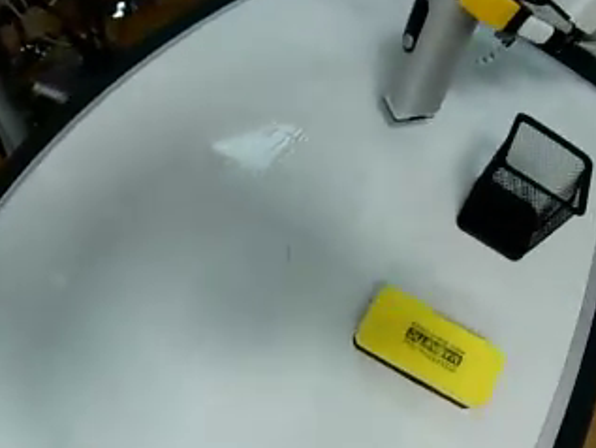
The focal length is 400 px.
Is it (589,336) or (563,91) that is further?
(563,91)

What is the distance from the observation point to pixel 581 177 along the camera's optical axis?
262 mm

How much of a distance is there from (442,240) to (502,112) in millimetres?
218

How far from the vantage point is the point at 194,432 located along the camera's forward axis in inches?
9.87

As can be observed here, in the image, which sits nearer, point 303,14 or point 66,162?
point 66,162

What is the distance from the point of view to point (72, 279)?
30.9 cm

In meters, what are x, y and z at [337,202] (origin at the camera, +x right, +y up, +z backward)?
(0.034, 0.019, -0.348)

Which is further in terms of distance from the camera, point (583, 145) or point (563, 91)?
point (563, 91)

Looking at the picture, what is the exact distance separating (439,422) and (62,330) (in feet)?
1.034

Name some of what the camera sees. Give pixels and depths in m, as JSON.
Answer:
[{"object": "eraser", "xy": [429, 345], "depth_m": 0.260}, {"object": "basket", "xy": [527, 183], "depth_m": 0.251}]

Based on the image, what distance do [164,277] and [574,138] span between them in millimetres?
501

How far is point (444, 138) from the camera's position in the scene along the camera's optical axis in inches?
15.54

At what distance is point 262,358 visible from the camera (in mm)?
279

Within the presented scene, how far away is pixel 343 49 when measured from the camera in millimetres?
465

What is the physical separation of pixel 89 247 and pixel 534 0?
0.432m

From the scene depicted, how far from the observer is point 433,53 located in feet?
0.945

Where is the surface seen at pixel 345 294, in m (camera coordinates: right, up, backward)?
(0.036, -0.055, -0.305)

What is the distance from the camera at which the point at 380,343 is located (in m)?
0.263
